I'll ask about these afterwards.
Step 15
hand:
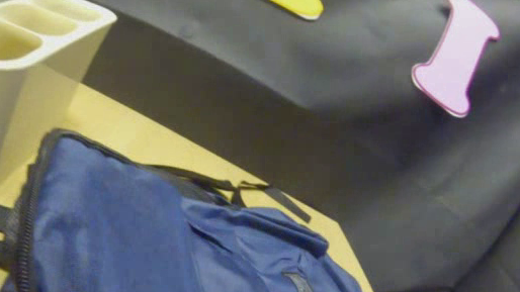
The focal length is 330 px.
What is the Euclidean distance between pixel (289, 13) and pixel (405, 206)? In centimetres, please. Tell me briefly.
Straight-line distance, pixel (289, 13) to pixel (405, 206): 54.1 centimetres.
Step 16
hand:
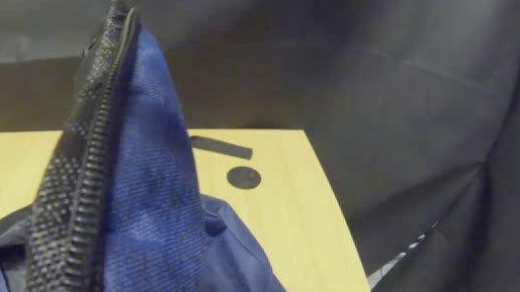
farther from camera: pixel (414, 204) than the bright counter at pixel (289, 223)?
yes
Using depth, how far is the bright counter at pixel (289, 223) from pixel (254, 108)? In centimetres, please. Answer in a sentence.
Pixel (254, 108) lies at a distance from the bright counter at pixel (289, 223) of about 27.0 centimetres.
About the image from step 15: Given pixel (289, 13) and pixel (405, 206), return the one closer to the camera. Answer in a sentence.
Between pixel (289, 13) and pixel (405, 206), the one that comes first in depth is pixel (289, 13).
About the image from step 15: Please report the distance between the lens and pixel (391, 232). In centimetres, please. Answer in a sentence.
By my estimate, pixel (391, 232) is 76.0 centimetres from the camera.
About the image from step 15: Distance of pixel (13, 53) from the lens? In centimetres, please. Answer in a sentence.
The z-distance from the camera to pixel (13, 53) is 24.7 centimetres.
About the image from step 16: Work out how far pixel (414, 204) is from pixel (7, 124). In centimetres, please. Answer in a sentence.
Pixel (414, 204) and pixel (7, 124) sit about 99.0 centimetres from each other.
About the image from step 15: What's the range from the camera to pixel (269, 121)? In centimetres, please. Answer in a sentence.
Measured from the camera, pixel (269, 121) is 68.5 centimetres away.
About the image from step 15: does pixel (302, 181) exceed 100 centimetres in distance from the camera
no
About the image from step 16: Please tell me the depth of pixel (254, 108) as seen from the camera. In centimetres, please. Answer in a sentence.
The z-distance from the camera to pixel (254, 108) is 64.0 centimetres.
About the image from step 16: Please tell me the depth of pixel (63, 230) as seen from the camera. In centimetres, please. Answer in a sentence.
The distance from the camera to pixel (63, 230) is 5.0 centimetres.
